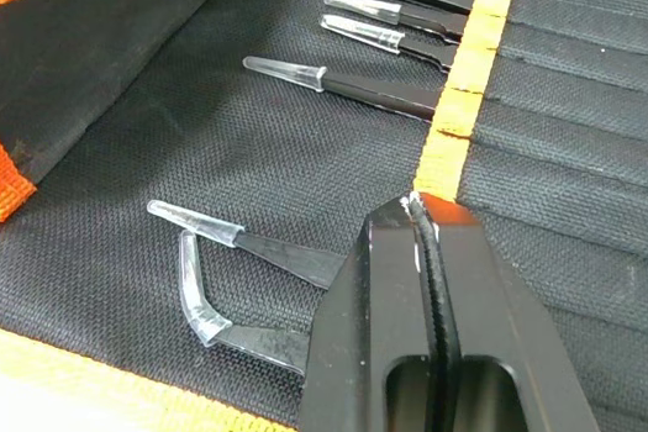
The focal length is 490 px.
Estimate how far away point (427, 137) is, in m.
0.11
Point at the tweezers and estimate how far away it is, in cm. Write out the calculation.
Position in the image: (395, 98)
Edge pixels: (244, 65), (434, 106)
Size in pixels = sqrt((434 - 244)^2 + (106 - 65)^2) = 194 px
Real size ≈ 5.1 cm
Distance from the camera = focal length * real size / size in pixels = 490 * 5.1 / 194 = 12.9 cm
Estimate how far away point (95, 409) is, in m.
0.08
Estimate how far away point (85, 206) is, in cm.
10.6
